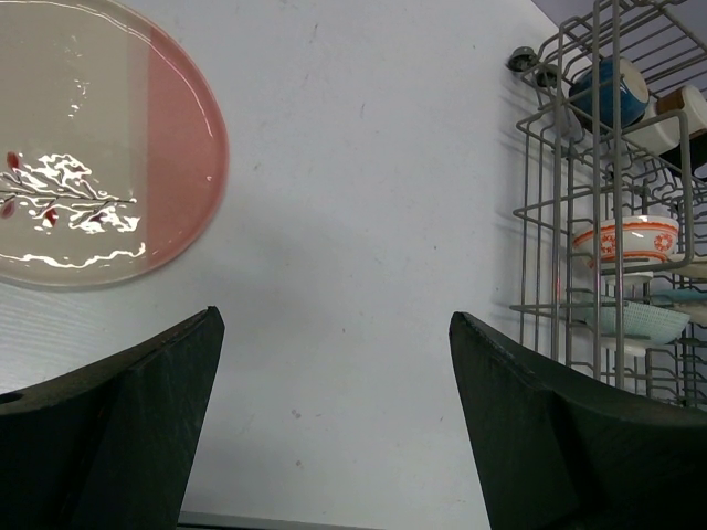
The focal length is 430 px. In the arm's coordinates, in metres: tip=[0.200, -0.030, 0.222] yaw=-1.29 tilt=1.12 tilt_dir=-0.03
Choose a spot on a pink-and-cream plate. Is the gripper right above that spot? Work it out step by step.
Pink-and-cream plate: at (87, 156)
Going straight down, the gripper lands at: (195, 325)
Error right in the image ≈ -0.080 m
Error up in the image ≈ 0.115 m
Image right, in the arm's axes = (cos(yaw), sin(yaw)) = (cos(-1.29), sin(-1.29)) = (0.277, -0.961)
Image up, in the arm's axes = (-sin(yaw), cos(yaw)) = (0.961, 0.277)
Move = error right × image right + error up × image up = -0.080 × (0.277, -0.961) + 0.115 × (0.961, 0.277) = (0.088, 0.109) m
Target = tip + move = (0.200, -0.030) + (0.088, 0.109) = (0.288, 0.079) m
Distance to move = √(0.088² + 0.109²) = 0.140 m
Lined up (within 0.02 m)? 0.140 ≥ 0.02, so no
